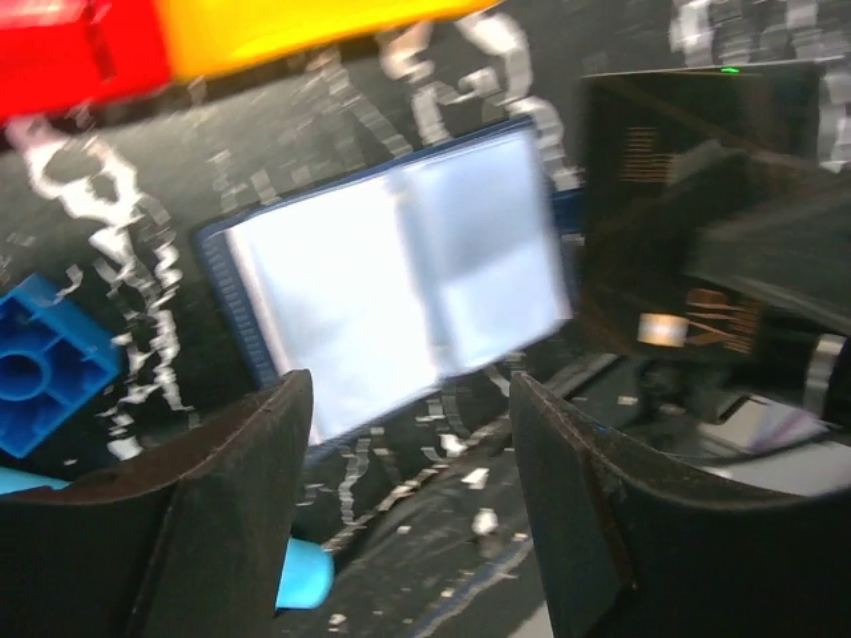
left or right the blue toy brick located at (57,355) = left
distance from camera to the blue toy brick located at (57,355) = 144 mm
